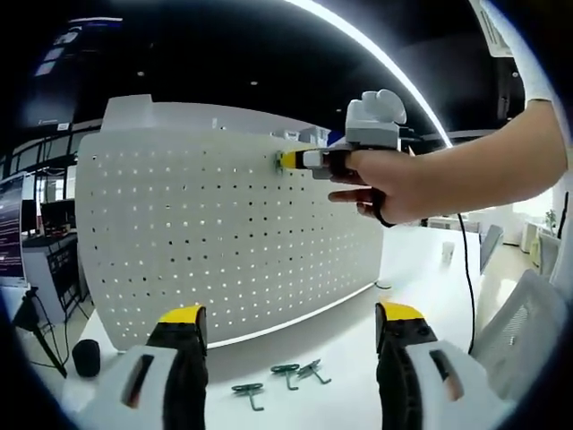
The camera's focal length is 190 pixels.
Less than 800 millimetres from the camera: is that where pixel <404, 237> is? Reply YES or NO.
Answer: NO
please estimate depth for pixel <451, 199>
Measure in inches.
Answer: 4.9 inches
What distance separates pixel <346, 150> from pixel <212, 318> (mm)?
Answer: 323 millimetres
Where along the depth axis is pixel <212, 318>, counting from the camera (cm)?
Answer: 27.0 centimetres
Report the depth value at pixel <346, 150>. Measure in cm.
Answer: 20.3 centimetres
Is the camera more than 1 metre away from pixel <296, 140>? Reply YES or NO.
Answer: YES
